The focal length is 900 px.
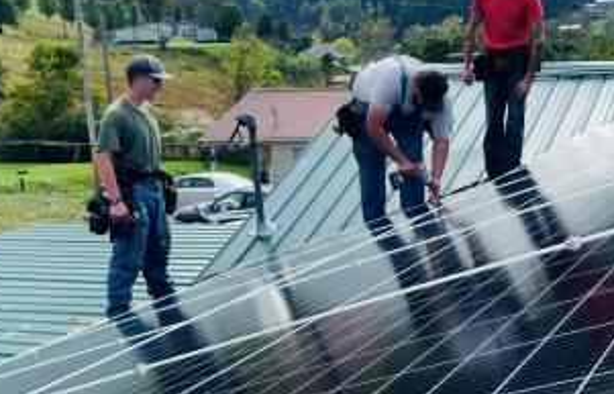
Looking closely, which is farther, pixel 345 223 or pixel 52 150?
pixel 52 150

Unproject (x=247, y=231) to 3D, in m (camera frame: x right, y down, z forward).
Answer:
(-0.80, 0.48, 12.44)

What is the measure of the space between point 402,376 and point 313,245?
5.93 m

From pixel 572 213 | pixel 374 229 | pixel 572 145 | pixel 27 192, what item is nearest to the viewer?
pixel 572 213

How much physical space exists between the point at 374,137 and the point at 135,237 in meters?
2.49

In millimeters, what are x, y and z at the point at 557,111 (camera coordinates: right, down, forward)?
(4038, -1381, 14185)

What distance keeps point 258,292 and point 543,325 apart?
13.1 feet

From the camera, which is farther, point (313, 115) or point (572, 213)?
point (313, 115)

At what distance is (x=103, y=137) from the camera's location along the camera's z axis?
828cm

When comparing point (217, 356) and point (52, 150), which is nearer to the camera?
point (217, 356)

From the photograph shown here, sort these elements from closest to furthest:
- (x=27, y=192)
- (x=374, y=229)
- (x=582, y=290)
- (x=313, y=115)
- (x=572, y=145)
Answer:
(x=582, y=290)
(x=374, y=229)
(x=572, y=145)
(x=27, y=192)
(x=313, y=115)

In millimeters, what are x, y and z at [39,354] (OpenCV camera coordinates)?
(-2370, 1402, 8248)

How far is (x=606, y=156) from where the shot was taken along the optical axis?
8971 mm

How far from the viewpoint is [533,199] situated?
771cm

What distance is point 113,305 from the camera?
8.96 m

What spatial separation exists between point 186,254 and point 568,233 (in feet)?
28.8

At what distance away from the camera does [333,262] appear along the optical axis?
25.7 ft

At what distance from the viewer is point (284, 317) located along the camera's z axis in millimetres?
6224

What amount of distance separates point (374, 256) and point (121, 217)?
244cm

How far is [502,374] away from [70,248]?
1274cm

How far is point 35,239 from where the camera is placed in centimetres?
1639

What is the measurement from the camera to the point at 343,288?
6.47 metres

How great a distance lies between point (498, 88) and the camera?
10666 mm
